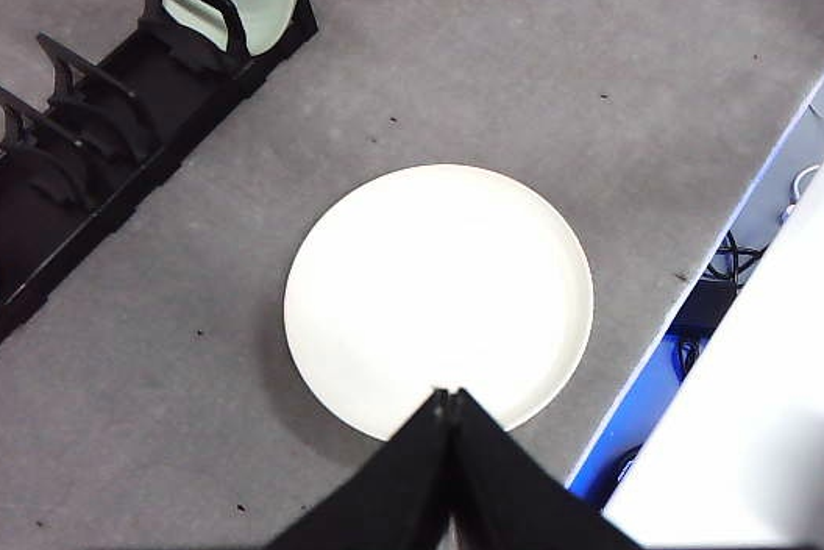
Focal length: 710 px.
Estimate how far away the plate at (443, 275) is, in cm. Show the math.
Actual size ≈ 20.4 cm
Edges: (284, 312), (591, 285)
Size in pixels = √((591 − 284)² + (312 − 285)²) = 308 px
Depth = focal length × actual size ÷ size in pixels = 710 × 20.4 ÷ 308 = 47.0 cm
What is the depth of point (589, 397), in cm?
44.8
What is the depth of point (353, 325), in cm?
47.2
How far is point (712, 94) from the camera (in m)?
0.55
